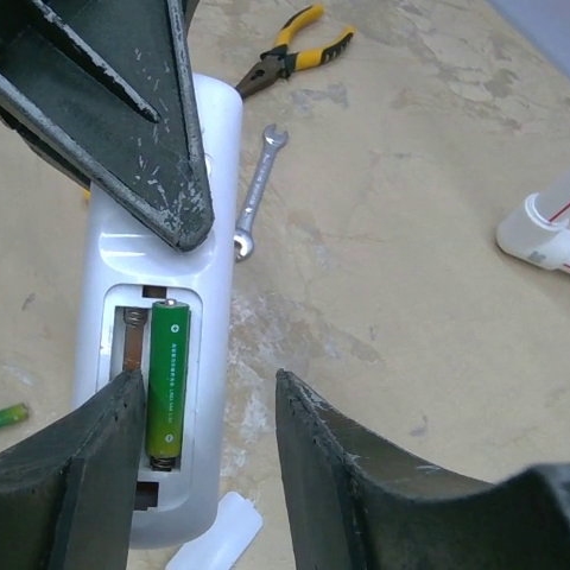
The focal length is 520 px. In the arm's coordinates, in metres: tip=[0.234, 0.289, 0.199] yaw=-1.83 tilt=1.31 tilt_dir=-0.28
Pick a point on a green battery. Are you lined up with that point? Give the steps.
Green battery: pixel (171, 311)
Going straight down, the gripper lands at: (210, 383)
Gap right in the image ≈ -0.012 m
Gap up in the image ≈ 0.014 m
Image right, in the arm's axes = (cos(yaw), sin(yaw)) = (cos(-1.83), sin(-1.83)) = (-0.256, -0.967)
Image up, in the arm's axes = (-sin(yaw), cos(yaw)) = (0.967, -0.256)
Move = gap right * image right + gap up * image up = -0.012 * (-0.256, -0.967) + 0.014 * (0.967, -0.256) = (0.017, 0.008) m
Goal = tip + move = (0.234, 0.289) + (0.017, 0.008) = (0.251, 0.297) m
Distance to move = sqrt(0.017^2 + 0.008^2) = 0.019 m
Lined up (within 0.02 m)? 0.019 < 0.02, so yes
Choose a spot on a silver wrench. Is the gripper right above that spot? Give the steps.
Silver wrench: pixel (276, 139)
Going straight down, the gripper lands at: (210, 383)
Gap right in the image ≈ 0.069 m
Gap up in the image ≈ 0.270 m
Image right, in the arm's axes = (cos(yaw), sin(yaw)) = (cos(-1.83), sin(-1.83)) = (-0.256, -0.967)
Image up, in the arm's axes = (-sin(yaw), cos(yaw)) = (0.967, -0.256)
Move = gap right * image right + gap up * image up = 0.069 * (-0.256, -0.967) + 0.270 * (0.967, -0.256) = (0.243, -0.136) m
Goal = tip + move = (0.234, 0.289) + (0.243, -0.136) = (0.477, 0.153) m
Distance to move = sqrt(0.243^2 + (-0.136)^2) = 0.278 m
Lined up (within 0.02 m)? 0.278 >= 0.02, so no
